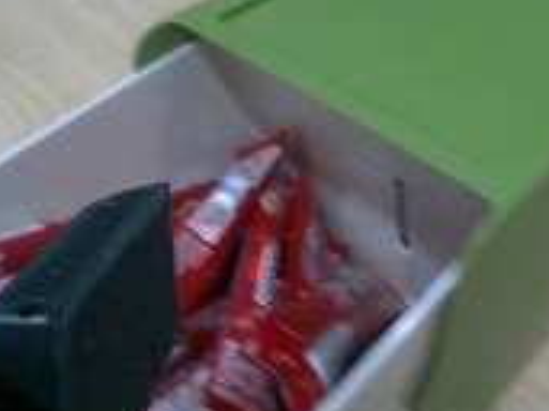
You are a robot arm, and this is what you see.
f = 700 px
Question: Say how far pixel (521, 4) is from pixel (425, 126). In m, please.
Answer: About 0.081 meters apart.

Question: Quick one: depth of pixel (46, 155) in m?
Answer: It's roughly 0.233 meters from the lens.

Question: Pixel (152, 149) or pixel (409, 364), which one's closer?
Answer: Pixel (409, 364) is the nearer one.

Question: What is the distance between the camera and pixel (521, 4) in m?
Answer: It's roughly 0.240 meters from the lens.

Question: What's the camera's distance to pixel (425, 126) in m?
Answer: 0.194 meters.

